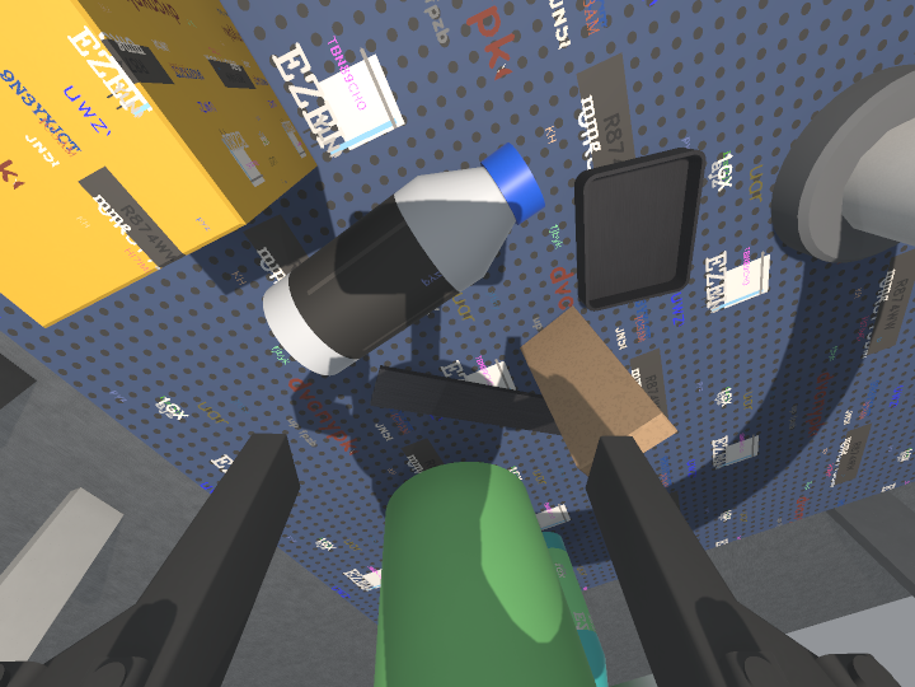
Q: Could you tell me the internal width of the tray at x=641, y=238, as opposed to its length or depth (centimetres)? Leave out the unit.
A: 5.5
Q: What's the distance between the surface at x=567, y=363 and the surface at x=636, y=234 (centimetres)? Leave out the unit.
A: 7.8
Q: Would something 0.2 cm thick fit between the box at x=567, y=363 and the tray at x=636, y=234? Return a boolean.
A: true
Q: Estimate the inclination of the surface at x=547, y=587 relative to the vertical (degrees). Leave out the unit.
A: 2
